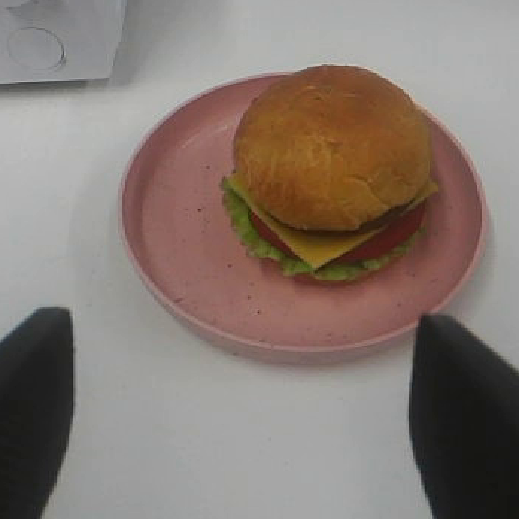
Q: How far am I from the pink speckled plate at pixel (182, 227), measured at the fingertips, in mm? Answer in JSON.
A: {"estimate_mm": 321}
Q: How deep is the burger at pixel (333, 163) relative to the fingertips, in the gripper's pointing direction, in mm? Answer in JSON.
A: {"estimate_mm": 229}
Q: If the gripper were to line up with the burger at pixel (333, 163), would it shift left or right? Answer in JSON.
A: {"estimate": "right"}
